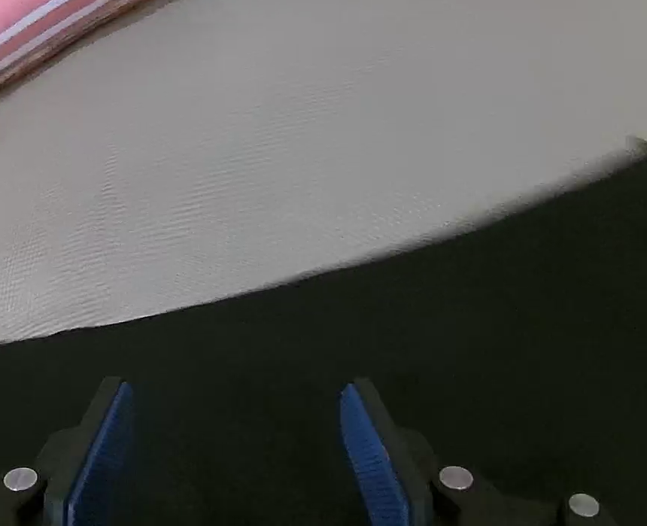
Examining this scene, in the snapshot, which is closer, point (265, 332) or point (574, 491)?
point (574, 491)

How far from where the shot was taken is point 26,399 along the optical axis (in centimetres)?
18.7

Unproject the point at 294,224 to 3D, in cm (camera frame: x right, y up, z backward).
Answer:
(-1.2, 1.6, -19.4)

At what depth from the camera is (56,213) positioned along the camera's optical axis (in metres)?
0.242

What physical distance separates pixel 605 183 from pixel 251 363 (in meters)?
0.158

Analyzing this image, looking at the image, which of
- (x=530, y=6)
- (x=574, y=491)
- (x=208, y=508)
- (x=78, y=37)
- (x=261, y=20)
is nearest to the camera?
(x=574, y=491)

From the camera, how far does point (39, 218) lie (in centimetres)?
24.6

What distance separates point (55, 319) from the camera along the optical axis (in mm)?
206

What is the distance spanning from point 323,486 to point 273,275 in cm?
8.4

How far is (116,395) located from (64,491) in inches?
1.40

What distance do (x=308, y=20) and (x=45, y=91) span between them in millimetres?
231

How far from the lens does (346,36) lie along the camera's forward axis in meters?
0.241

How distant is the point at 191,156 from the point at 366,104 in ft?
0.305

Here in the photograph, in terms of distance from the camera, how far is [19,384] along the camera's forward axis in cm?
19.2

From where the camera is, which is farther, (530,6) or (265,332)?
(530,6)

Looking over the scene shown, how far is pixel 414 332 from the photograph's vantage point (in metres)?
0.159

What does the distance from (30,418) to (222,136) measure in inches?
6.83

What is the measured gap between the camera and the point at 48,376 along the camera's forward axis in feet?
0.623

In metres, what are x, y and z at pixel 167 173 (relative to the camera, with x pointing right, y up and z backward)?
(-0.081, 0.047, -0.230)

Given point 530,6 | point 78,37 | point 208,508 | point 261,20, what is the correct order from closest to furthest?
point 208,508, point 530,6, point 261,20, point 78,37

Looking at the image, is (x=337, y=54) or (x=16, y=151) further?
(x=16, y=151)

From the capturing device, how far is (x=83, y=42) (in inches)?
13.15

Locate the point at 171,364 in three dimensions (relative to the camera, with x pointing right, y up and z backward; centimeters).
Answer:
(-6.1, -4.1, -17.8)
